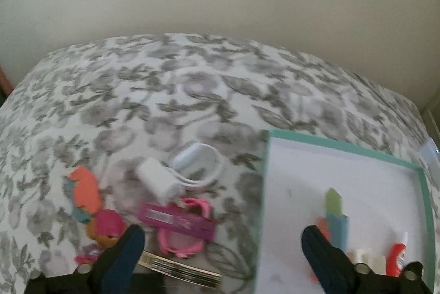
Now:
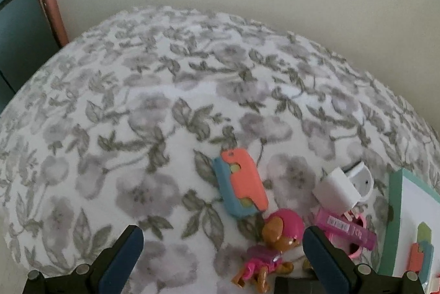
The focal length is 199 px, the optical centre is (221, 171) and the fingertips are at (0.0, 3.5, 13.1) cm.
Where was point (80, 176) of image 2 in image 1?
[10, 214]
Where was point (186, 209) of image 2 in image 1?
[59, 223]
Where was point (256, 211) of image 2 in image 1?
[89, 215]
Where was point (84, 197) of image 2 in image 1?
[13, 228]
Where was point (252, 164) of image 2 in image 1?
[90, 177]
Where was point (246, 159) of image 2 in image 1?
[85, 174]
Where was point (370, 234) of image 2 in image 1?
[203, 222]
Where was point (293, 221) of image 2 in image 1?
[109, 220]
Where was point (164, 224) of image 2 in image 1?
[49, 237]
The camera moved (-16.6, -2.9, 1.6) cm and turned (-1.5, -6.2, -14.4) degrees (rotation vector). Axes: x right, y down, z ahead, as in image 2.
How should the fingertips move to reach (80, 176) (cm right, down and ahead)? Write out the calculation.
In image 1: (10, 214)
Lens distortion: too large to triangulate
Estimated depth ≈ 20.6 cm
Right of the camera ≈ -17.9 cm
Down from the camera ≈ 0.7 cm
From the fingertips = (right, down, depth) - fingertips = (-17.9, 0.7, 20.6) - (0.0, 3.5, 13.1) = (-17.9, -2.8, 7.5) cm
Would the fingertips close on that exact spot? no
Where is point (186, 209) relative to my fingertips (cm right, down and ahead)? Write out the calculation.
In image 1: (59, 223)
Lens distortion: too large to triangulate
Estimated depth ≈ 19.7 cm
Right of the camera = (x - centre x) * depth / focal length = (186 - 221) * 19.7 / 199 = -3.5 cm
Down from the camera = (y - centre y) * depth / focal length = (209 - 171) * 19.7 / 199 = 3.8 cm
From the fingertips = (right, down, depth) - fingertips = (-3.5, 3.8, 19.7) - (0.0, 3.5, 13.1) = (-3.5, 0.3, 6.6) cm
Would the fingertips close on that exact spot? no
